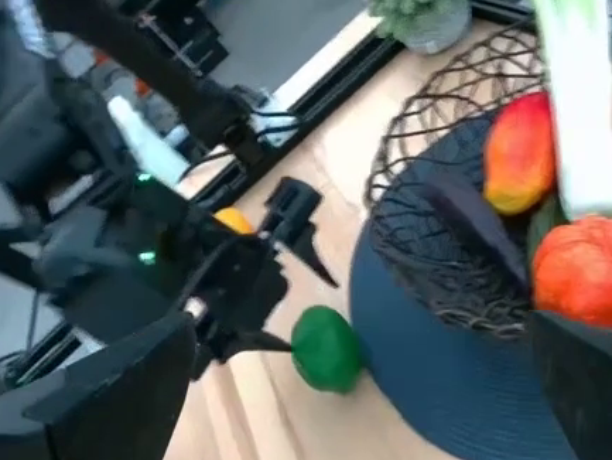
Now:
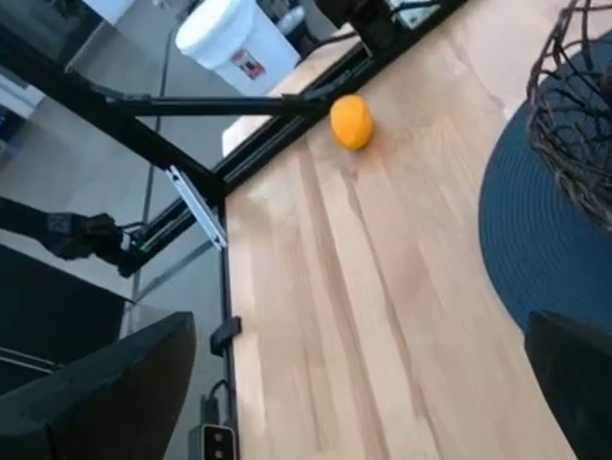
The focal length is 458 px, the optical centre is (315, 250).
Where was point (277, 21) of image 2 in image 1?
[165, 136]
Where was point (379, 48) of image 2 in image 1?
[251, 164]
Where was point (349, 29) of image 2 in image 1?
[222, 149]
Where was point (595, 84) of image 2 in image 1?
[420, 191]
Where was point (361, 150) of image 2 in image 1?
hidden
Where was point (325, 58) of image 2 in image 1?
[203, 175]
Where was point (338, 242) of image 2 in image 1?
hidden
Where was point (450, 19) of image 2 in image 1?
[308, 138]
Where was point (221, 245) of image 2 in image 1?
hidden
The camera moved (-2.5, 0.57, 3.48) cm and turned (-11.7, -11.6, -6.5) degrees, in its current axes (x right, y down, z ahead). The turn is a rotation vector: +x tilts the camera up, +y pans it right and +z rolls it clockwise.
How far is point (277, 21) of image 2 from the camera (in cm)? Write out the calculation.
Match in image 1: (165, 136)
Lens distortion: small
With the camera's turn undone = (165, 136) rotated by (11.7, 11.6, 6.5) degrees = (275, 25)
Disparity in y = 25 - 21 = 4 px, too small to triangulate
Depth ≈ 264.4 cm
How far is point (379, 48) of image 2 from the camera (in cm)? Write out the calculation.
Match in image 1: (251, 164)
Lens distortion: small
With the camera's turn undone = (251, 164) rotated by (11.7, 11.6, 6.5) degrees = (359, 61)
Disparity in x = 359 - 379 = -20 px
Pixels from centre = 359 - 315 = 44 px
Depth = (focal length · move right - pixels from centre · move ahead) / disparity = (458 · (-2.5) - 44 · 3.48) / (-20) = (-1145 - 153.12) / (-20) = -1298.12 / (-20) = 64.9 cm
